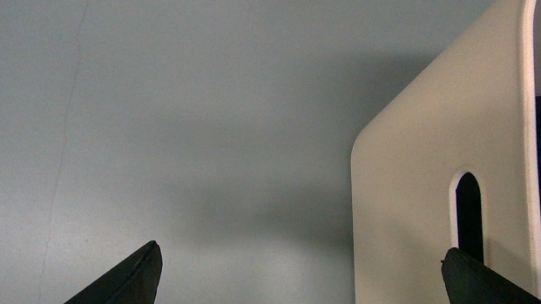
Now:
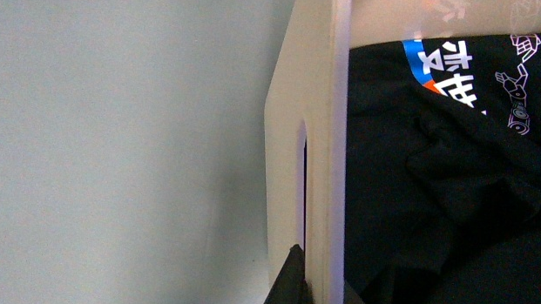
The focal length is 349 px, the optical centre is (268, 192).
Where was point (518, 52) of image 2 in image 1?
out of view
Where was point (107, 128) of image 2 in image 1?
[162, 93]
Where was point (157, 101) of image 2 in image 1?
[217, 69]
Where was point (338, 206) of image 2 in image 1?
moved
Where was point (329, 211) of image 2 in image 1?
moved
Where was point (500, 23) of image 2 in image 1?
out of view
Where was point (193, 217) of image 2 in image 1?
[248, 196]
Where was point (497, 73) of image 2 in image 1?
out of view
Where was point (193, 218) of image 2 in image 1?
[248, 196]
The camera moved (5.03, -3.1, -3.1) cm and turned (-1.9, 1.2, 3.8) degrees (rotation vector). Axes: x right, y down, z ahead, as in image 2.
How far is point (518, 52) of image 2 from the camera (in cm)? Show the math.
Same point in image 1: out of view, so can't triangulate
Depth by eye ≈ 27.0 cm
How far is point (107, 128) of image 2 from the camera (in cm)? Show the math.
Same point in image 1: (162, 93)
Lens distortion: small
With the camera's turn undone = (162, 93) rotated by (1.9, -1.2, -3.8) degrees = (146, 87)
Parallax in y = 87 − 128 = -41 px
Pixels from centre = 87 − 192 = -105 px
Depth = (focal length × move down − pixels from centre × move ahead) ÷ parallax = (349 × (-3.1) − (-105) × (-3.1)) ÷ (-41) = (-1081.9 − 325.5) ÷ (-41) = -1407.4 ÷ (-41) = 34.3 cm
